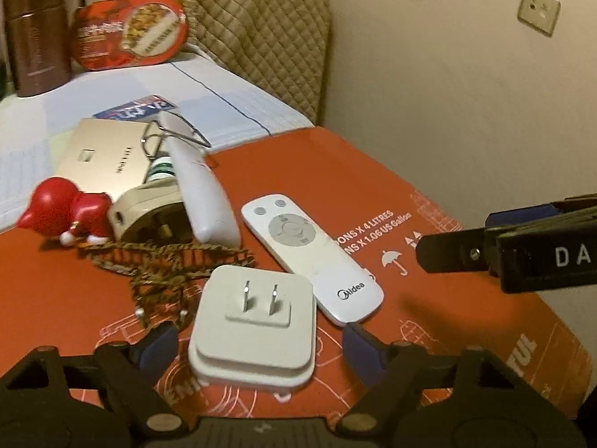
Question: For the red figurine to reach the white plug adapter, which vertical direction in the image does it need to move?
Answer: down

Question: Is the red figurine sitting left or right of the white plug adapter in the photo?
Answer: left

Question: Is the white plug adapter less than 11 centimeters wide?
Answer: yes

